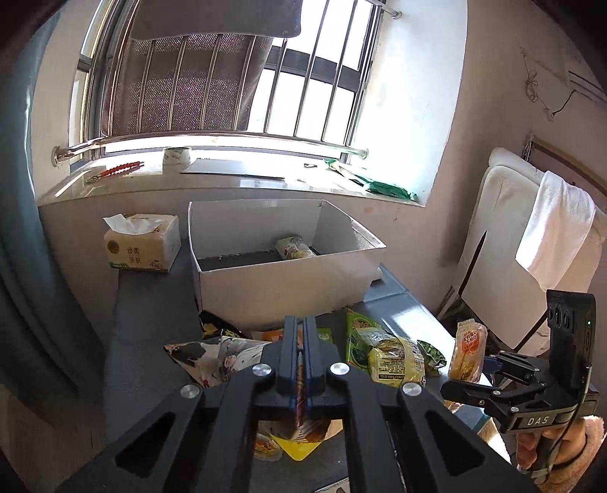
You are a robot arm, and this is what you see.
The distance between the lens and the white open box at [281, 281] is 28 centimeters.
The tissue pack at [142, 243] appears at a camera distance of 33 centimeters.
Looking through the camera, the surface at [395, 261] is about 84 centimeters away.
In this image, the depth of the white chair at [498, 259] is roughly 58 centimeters.
